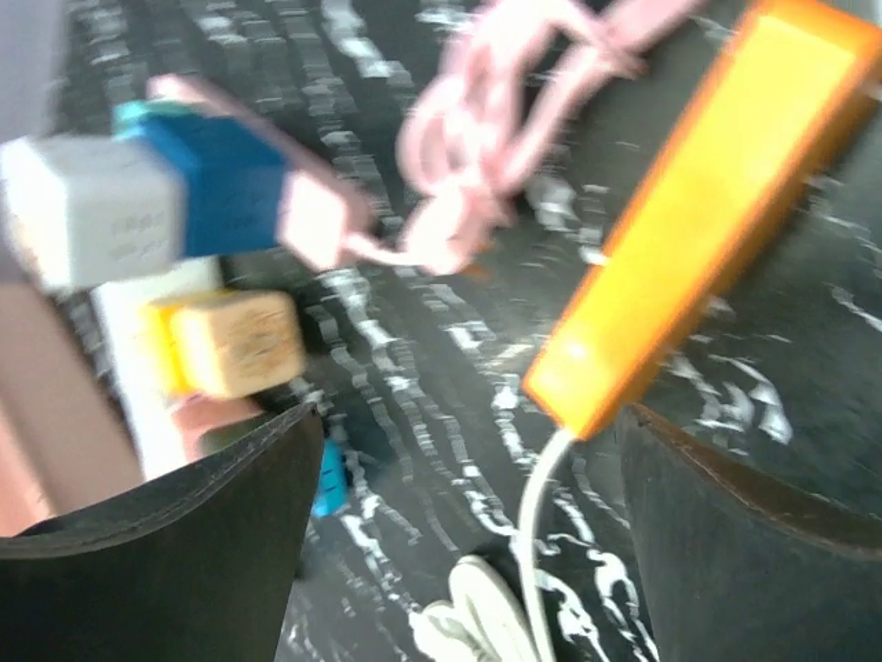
Input: Is a rightward sweep from the image centre the one that risks meeting the beige cube located at (236, 330)?
Output: no
Input: If the lens is focused on the slim pink bar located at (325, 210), should I tell the photographer to turn the focus nearer or farther to sharpen the orange block located at (780, 106)?
Output: nearer
Input: If you push the slim pink bar sideways from its right side, as seen from the camera, does it move away from the gripper or toward the gripper?
Output: away from the gripper
Input: Which way does the orange block located at (780, 106) travel if it's shoved inward, toward the photo's middle, right or left?
Output: left
Input: If the arm must grab whichever item is horizontally nearer the left edge of the image, which does it take, the orange block located at (780, 106) or the slim pink bar?
Output: the slim pink bar
Input: If the beige cube located at (236, 330) were nudged toward the picture's centre line, which way would it travel, right or left?
Output: right
